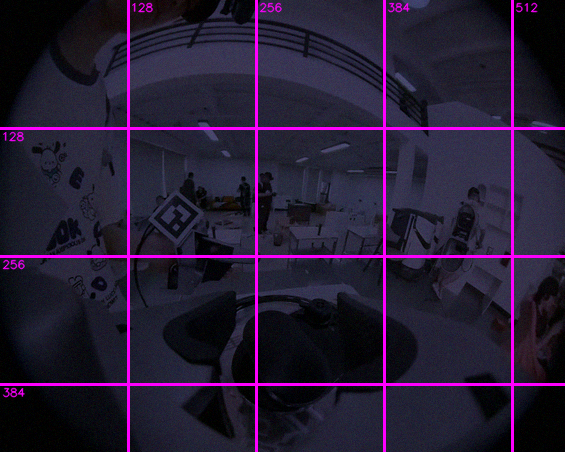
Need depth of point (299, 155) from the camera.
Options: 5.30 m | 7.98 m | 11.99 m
5.30 m
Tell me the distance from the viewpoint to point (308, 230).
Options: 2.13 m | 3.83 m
2.13 m
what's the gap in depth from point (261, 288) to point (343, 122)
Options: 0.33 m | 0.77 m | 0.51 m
0.77 m
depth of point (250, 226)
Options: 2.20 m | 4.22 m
4.22 m
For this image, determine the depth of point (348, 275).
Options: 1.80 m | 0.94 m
1.80 m
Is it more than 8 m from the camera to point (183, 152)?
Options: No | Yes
No
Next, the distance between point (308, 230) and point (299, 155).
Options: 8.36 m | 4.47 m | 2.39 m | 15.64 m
4.47 m
